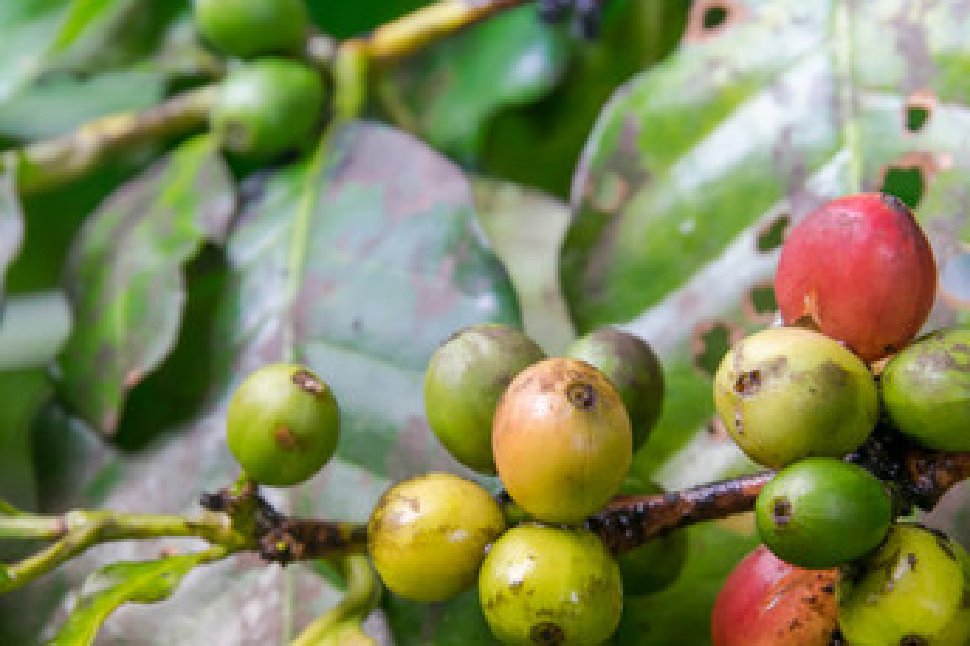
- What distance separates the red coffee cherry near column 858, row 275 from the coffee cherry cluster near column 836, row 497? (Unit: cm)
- My estimate is 2.3 cm.
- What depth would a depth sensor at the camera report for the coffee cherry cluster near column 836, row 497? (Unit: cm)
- I'd say 18.7 cm.
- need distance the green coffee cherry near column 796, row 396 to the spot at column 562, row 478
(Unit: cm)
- Estimated: 2.1 cm.
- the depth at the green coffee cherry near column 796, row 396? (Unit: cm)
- It's about 19.1 cm away.
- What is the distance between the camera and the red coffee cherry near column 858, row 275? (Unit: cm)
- The red coffee cherry near column 858, row 275 sits about 19.9 cm away.
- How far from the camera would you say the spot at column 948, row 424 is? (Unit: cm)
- The camera is 19.2 cm from the spot at column 948, row 424.
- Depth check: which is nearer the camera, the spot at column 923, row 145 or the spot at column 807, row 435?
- The nearer one is the spot at column 807, row 435.
